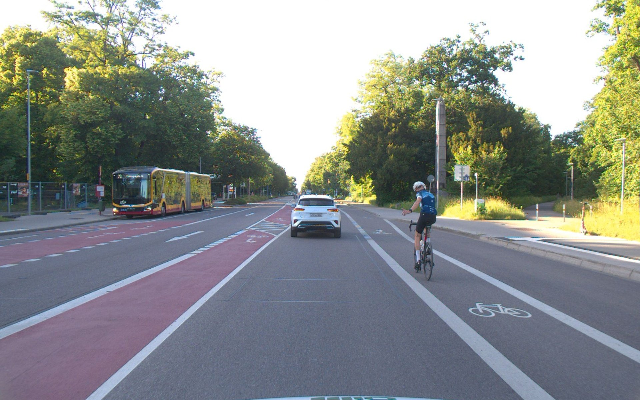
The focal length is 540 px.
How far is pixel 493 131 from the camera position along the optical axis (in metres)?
59.0

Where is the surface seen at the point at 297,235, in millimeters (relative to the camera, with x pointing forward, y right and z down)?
(20442, -1056, 1401)

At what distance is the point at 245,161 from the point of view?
79.1 meters

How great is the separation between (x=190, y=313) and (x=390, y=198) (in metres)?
56.9

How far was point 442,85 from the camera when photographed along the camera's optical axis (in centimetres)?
6194

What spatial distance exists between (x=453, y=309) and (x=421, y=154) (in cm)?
5579

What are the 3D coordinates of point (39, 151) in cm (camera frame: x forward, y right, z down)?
(5891, -3123, -472)

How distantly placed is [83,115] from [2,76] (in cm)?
2469

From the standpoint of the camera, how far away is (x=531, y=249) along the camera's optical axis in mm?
15796

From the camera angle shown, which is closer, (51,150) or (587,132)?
(587,132)

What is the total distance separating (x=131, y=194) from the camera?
118ft

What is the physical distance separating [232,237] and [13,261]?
7347 mm

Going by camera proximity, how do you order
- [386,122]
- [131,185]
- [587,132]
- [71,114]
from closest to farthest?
1. [131,185]
2. [71,114]
3. [587,132]
4. [386,122]

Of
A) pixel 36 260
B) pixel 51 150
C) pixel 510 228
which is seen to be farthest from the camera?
pixel 51 150

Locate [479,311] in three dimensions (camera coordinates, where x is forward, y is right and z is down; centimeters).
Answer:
(725, 207, 147)

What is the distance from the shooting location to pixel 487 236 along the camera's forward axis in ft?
68.1

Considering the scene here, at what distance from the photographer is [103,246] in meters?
16.3

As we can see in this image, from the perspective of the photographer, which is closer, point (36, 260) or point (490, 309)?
point (490, 309)

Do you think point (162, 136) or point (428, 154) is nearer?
point (162, 136)

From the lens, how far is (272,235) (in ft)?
65.8

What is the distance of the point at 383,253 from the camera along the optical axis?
14.5 meters

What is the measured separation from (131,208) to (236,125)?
4531 cm

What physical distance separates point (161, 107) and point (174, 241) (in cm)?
3961
